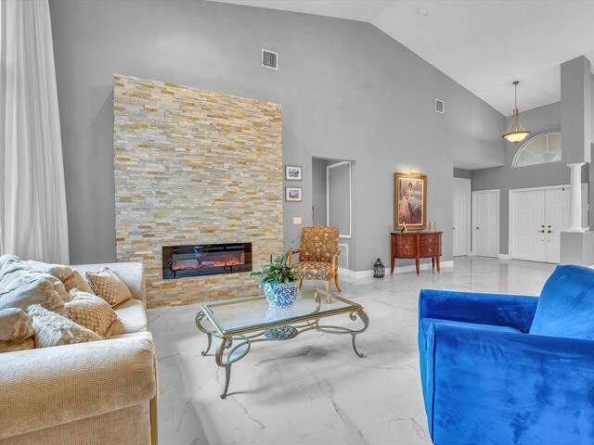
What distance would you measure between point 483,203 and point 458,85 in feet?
11.5

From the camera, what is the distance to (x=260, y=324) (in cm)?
204

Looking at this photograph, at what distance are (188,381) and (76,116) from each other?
3388 mm

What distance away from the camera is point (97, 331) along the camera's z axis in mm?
1711

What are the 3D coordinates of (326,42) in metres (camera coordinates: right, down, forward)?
(0.51, -3.13, 5.15)

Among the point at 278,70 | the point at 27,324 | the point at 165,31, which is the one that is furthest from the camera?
the point at 278,70

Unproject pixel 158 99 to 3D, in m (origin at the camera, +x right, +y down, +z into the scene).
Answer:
(-1.71, -1.52, 3.67)

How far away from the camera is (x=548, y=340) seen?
1.14m

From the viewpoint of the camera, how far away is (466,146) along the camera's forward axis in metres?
7.04

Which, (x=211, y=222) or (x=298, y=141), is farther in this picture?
(x=298, y=141)

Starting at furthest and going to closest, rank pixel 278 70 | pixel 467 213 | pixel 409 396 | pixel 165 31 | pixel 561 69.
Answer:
pixel 467 213 > pixel 561 69 > pixel 278 70 > pixel 165 31 > pixel 409 396

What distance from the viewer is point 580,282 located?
1438 mm

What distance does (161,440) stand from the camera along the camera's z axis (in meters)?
1.53

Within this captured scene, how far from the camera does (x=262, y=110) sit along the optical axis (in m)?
4.32

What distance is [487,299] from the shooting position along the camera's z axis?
1.92 metres

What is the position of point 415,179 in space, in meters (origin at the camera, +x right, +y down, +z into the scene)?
(2.51, -0.92, 6.30)

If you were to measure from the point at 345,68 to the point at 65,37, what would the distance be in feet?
13.5

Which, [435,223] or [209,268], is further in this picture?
[435,223]

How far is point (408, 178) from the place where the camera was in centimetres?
621

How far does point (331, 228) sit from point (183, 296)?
2.35 metres

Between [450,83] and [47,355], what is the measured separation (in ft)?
26.0

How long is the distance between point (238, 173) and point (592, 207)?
24.3 feet

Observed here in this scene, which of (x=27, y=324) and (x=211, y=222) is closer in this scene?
(x=27, y=324)
